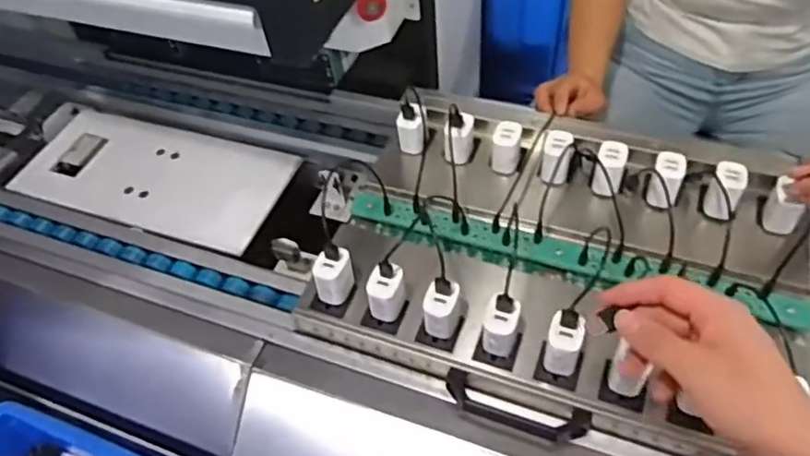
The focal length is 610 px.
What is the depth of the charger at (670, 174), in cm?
67.7
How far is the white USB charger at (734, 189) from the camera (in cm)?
65.5
